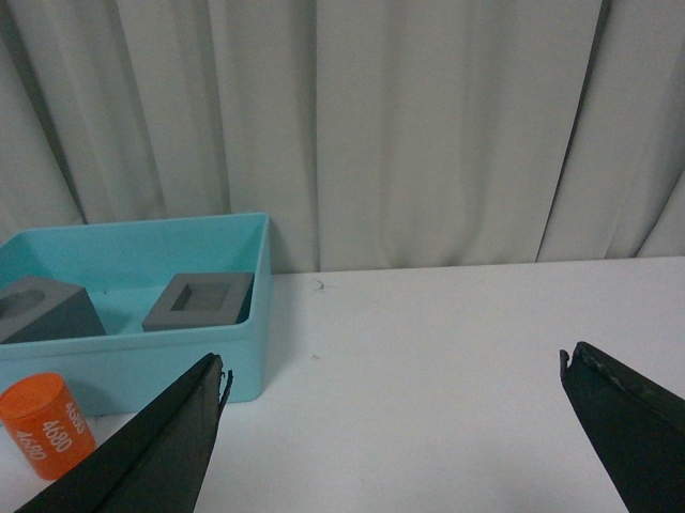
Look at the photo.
**Question:** Can you see if the square-recess cube near (198, 299) is left of the fingertips?
**Answer:** yes

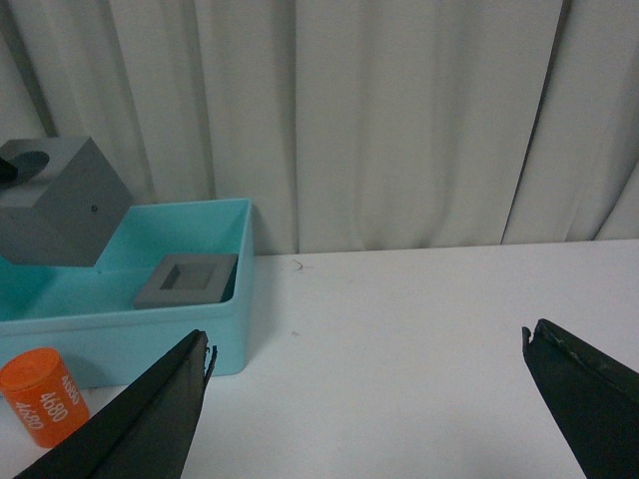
**Question:** Can you see if the cylinder near (38, 388) is left of the fingertips?
**Answer:** yes

